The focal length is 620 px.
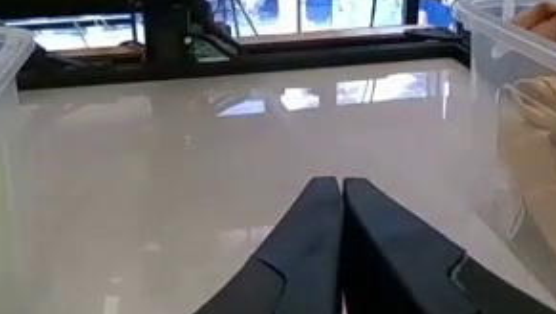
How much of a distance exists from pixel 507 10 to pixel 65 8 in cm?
83.3

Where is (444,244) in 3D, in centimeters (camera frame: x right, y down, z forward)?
(2.1, 1.1, 8.0)

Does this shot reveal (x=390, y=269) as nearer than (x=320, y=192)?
Yes

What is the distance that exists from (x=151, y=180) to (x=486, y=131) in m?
0.263

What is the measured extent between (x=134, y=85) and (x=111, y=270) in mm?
368

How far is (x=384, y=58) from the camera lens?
2.601ft

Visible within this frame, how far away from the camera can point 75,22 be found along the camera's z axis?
1.055 meters

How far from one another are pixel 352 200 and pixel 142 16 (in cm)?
67.1

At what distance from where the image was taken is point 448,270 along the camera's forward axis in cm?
7.2

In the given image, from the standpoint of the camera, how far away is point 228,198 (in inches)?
18.93

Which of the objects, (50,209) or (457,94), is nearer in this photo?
(50,209)

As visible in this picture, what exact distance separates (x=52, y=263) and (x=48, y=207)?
0.076 m

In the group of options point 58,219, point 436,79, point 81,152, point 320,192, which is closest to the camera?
point 320,192

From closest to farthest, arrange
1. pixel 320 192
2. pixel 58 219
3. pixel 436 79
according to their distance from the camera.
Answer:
pixel 320 192, pixel 58 219, pixel 436 79

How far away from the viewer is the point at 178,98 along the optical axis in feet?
2.243

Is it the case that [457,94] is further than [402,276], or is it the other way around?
[457,94]

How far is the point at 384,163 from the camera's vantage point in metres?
0.529

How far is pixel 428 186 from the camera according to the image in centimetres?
48.8

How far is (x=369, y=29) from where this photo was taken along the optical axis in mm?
886

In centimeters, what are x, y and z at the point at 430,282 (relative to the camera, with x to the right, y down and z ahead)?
(1.7, 1.4, 6.9)

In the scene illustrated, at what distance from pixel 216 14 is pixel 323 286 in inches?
29.93

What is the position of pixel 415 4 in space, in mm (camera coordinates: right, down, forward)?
(701, -773, 3075)

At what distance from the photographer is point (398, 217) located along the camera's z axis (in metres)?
0.088
